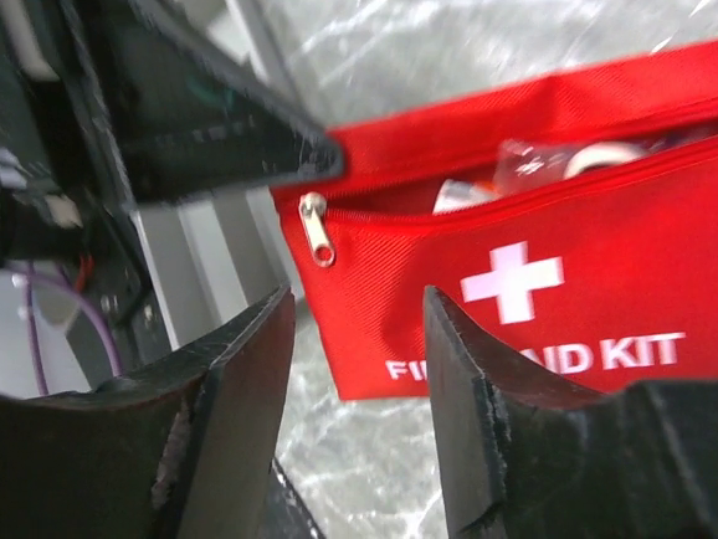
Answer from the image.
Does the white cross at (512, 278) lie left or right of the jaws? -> Right
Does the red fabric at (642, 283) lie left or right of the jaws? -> Right
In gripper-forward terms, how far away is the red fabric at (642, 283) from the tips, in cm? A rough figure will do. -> ~2 cm
